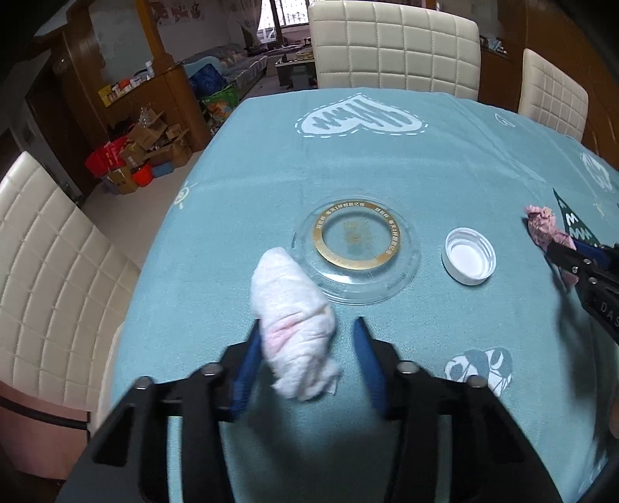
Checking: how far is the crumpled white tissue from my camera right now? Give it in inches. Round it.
Estimated at 4 in.

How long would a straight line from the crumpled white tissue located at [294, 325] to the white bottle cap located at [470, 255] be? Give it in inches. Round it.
Best guess: 5 in.

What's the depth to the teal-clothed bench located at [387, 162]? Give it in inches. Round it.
It's 8 in away.

